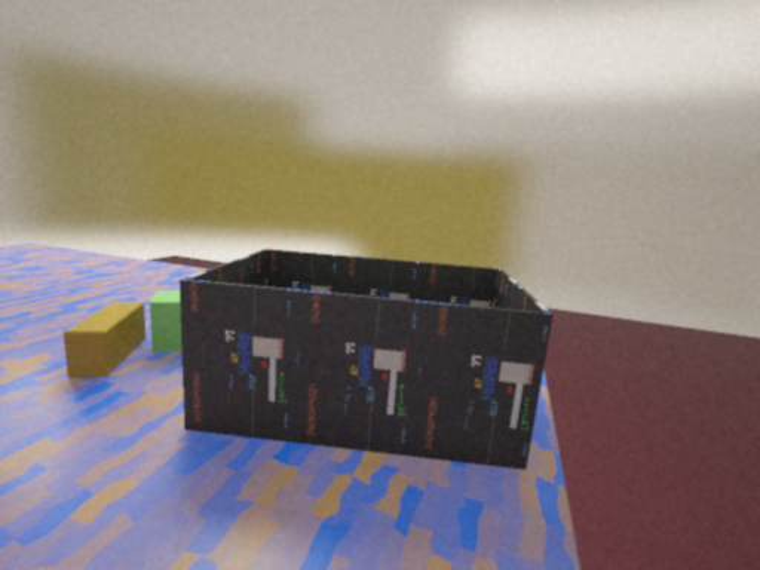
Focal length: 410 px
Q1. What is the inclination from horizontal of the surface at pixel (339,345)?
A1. ~90 degrees.

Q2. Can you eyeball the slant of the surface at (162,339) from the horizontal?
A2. ~90 degrees.

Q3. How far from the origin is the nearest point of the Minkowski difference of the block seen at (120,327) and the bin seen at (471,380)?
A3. ~11.3 cm.

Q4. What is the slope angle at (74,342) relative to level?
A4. ~90 degrees.

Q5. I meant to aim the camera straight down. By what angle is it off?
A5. ~77 degrees.

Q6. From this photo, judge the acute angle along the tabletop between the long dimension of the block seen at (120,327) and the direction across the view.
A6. ~79 degrees.

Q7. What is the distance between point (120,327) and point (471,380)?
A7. ~35.0 cm.

